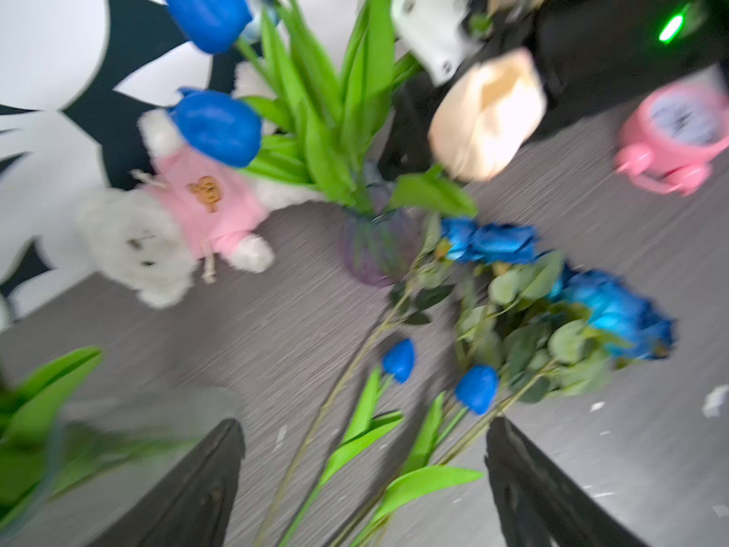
(1) With x counting up from the image's left edge, would assigning the leaf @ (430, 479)'s x to the plush toy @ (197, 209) by mistake give an x that is too small or too large? Answer in JSON.
Solution: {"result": "too large"}
(2) A cursor meant for the leaf was placed on the plush toy by mistake. Which direction, as seen in this photo, corrects it: left or right? Answer in JSON.
Solution: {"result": "right"}
